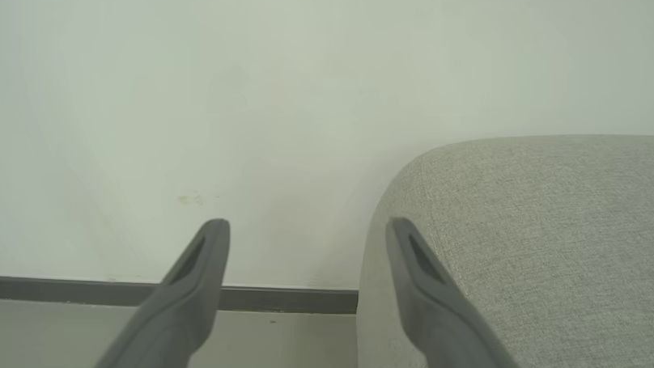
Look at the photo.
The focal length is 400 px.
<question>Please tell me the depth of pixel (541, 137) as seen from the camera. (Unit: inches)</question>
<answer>About 14.7 in.</answer>
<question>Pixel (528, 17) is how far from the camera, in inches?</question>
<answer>That's 15.2 in.</answer>
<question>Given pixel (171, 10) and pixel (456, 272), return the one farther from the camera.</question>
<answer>Pixel (171, 10).</answer>
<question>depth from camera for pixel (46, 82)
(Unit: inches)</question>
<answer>Roughly 17.9 in from the viewpoint.</answer>
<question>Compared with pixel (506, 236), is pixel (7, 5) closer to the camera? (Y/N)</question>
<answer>N</answer>
